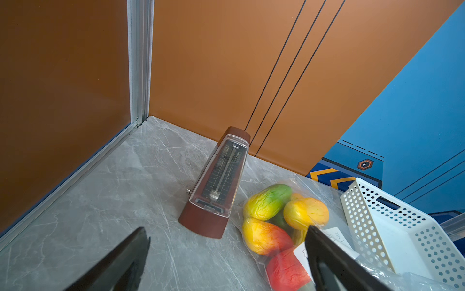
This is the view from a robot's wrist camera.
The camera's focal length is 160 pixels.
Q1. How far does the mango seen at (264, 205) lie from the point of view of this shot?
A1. About 33.7 cm.

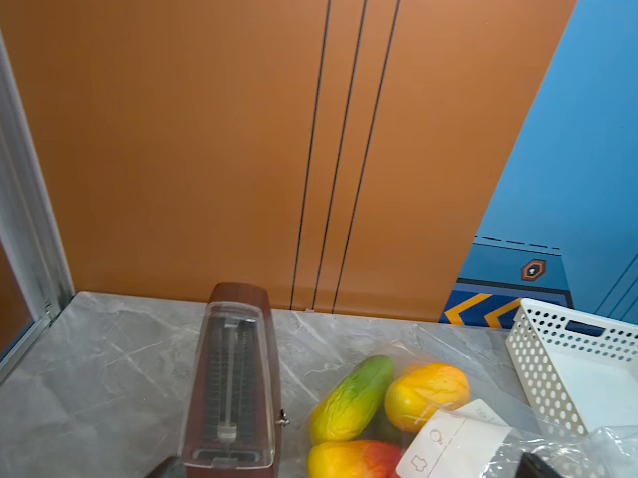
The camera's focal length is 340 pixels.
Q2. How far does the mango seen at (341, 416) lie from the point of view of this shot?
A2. About 34.4 cm.

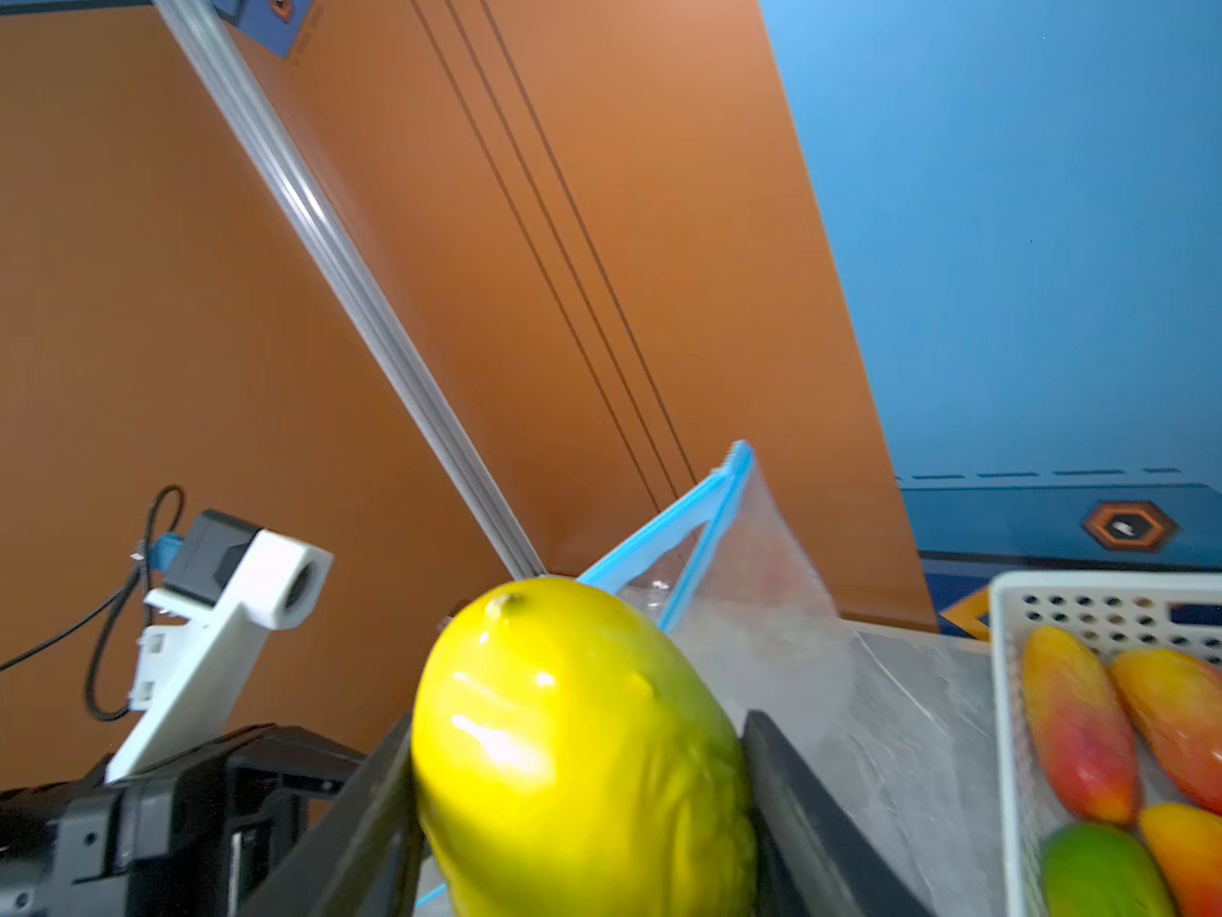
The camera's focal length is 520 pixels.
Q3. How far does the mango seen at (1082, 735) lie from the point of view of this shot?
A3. About 33.1 cm.

